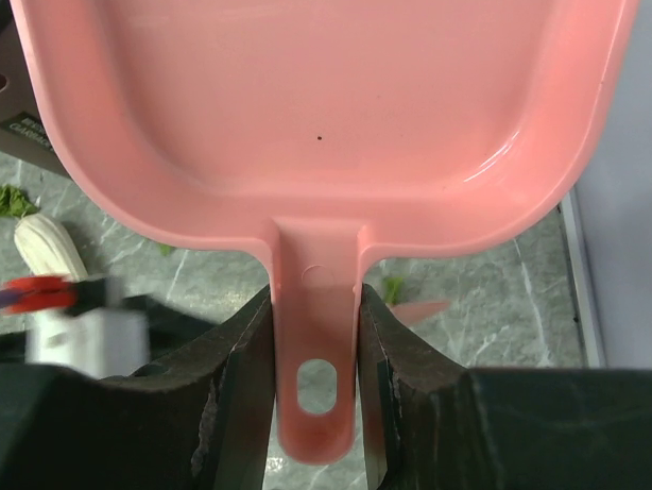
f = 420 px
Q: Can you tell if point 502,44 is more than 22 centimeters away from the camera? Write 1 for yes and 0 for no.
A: 0
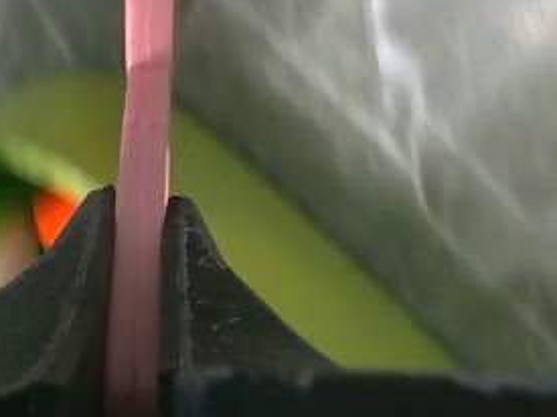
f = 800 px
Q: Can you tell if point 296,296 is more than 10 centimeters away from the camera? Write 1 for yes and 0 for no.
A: 1
